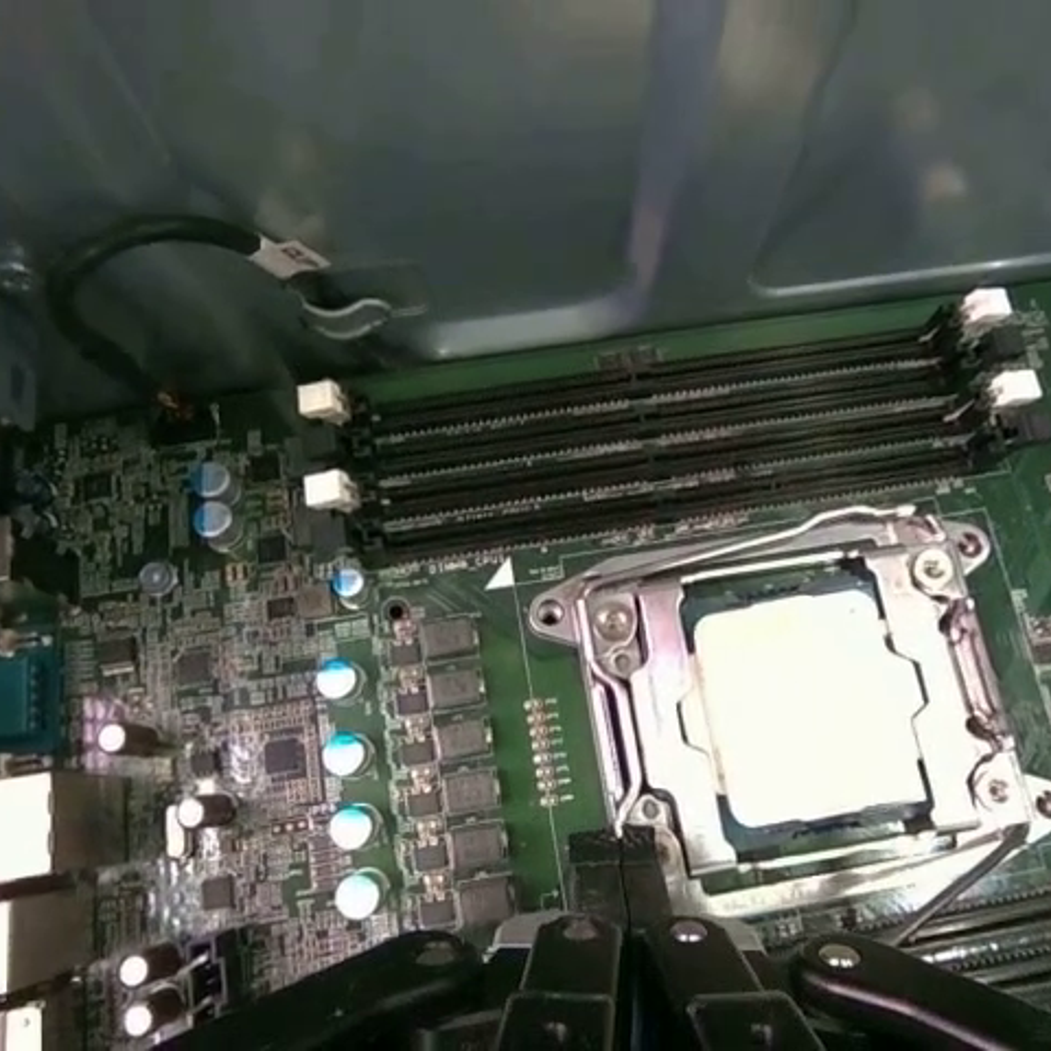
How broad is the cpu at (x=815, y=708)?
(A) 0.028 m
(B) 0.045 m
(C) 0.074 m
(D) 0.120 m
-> (B) 0.045 m
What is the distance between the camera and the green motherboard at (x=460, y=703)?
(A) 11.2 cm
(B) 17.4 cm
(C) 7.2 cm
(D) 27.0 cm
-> (B) 17.4 cm
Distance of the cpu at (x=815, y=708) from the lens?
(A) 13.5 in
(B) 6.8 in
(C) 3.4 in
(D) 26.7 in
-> (B) 6.8 in
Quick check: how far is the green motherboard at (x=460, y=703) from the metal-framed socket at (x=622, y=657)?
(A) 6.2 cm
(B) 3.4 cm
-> (B) 3.4 cm
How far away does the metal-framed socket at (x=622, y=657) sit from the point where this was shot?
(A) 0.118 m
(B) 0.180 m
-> (B) 0.180 m
